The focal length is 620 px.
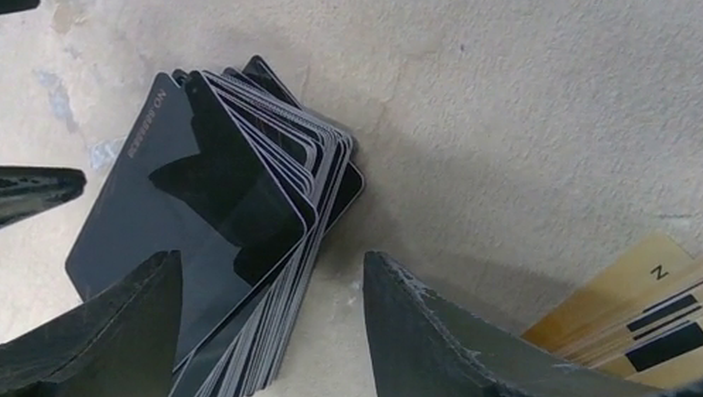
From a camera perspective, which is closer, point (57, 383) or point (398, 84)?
point (57, 383)

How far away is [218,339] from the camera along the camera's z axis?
165 millimetres

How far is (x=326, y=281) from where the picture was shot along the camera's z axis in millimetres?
180

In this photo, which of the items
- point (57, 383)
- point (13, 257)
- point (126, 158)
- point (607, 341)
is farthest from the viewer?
point (13, 257)

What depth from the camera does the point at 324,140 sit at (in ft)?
0.515

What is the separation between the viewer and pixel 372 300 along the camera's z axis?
0.131 meters

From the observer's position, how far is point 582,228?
5.49 inches

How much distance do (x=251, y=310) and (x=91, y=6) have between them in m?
0.147

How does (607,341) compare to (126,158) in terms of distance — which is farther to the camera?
(126,158)

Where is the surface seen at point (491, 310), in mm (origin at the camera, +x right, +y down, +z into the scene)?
(33, 26, 153)

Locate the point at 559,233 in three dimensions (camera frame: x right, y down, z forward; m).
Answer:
(0.045, 0.008, 0.142)

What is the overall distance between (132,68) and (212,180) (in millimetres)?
88

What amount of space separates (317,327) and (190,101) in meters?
0.075

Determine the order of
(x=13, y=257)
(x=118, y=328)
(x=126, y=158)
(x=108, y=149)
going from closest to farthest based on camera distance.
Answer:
(x=118, y=328), (x=126, y=158), (x=108, y=149), (x=13, y=257)

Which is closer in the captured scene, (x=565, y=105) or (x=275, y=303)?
(x=565, y=105)

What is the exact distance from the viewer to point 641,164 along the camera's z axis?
131 millimetres

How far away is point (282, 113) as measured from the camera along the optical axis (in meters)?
0.163

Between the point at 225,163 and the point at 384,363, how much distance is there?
0.066m

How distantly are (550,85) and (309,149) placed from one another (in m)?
0.057

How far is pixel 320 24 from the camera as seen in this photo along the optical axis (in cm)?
17.0

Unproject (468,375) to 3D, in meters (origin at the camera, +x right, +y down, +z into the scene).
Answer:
(0.014, 0.022, 0.079)

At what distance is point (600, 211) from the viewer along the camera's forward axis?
137 millimetres

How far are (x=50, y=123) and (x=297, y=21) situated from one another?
14.3cm
